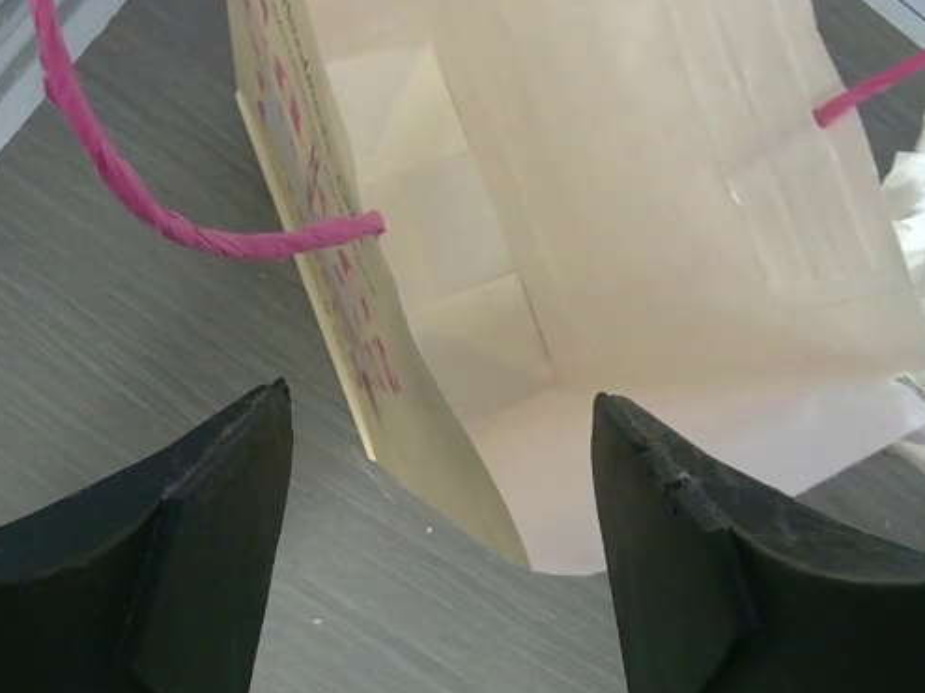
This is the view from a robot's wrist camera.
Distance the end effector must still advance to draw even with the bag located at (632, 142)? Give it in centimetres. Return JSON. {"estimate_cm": 13.9}
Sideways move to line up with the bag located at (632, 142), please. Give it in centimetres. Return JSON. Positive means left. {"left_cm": -6.4}
